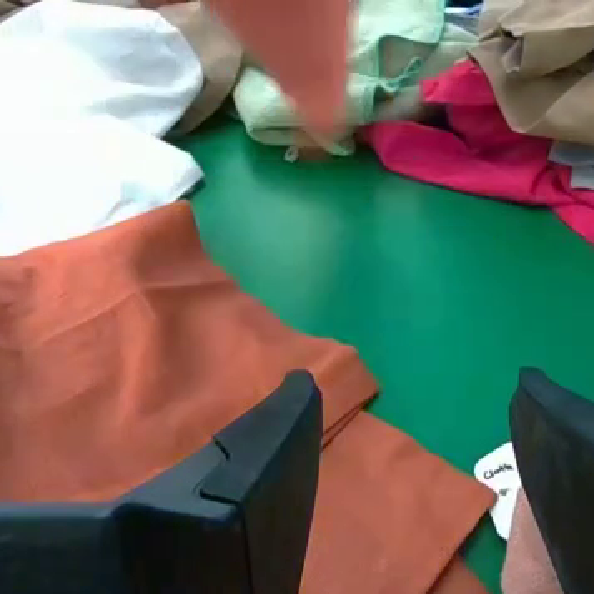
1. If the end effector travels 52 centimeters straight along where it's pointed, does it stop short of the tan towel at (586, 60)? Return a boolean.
False
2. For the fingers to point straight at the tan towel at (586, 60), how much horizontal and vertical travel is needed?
12.5 centimeters right; 8.5 centimeters up.
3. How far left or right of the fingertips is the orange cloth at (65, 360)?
14.6 centimeters left.
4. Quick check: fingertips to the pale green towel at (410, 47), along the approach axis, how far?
~39.2 centimeters.
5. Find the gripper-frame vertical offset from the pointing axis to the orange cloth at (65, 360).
5.0 centimeters down.
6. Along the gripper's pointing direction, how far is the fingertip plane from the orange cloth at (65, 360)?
~12.2 centimeters.
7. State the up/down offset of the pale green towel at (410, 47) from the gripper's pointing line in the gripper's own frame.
10.5 centimeters up.
